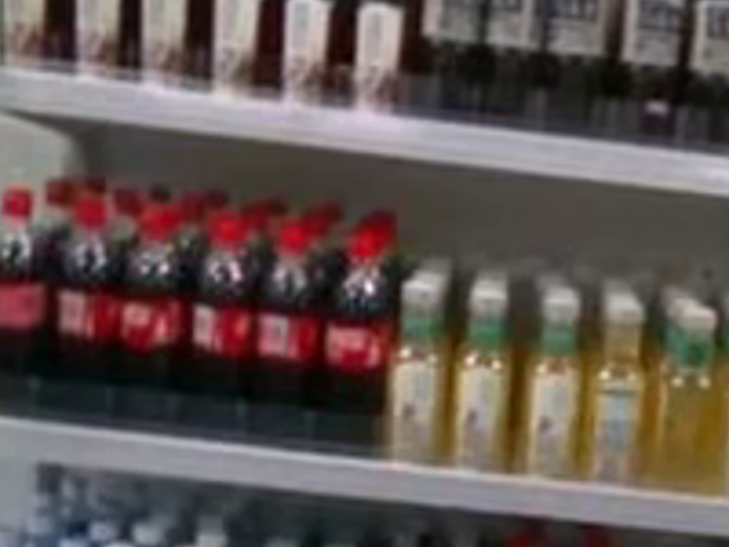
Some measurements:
**what depth is the spot at pixel 173,519 at
[feet]**
4.6

**From where this photo was taken, how far away is the spot at pixel 475,260, in feet?**
5.1

**What is the distance between the spot at pixel 260,16 and the spot at pixel 337,413, measured point to point, in feet?**
1.4

**What's the distance from my viewpoint to the spot at pixel 38,516, in feet?**
4.9

**How far does the camera sit from the spot at pixel 337,413, in feet?**
4.3

**quick q: the spot at pixel 300,388 under 3 ft from the cam?**
No.

**what's the real distance the spot at pixel 38,516 to the spot at pixel 490,300
[feet]**
2.0

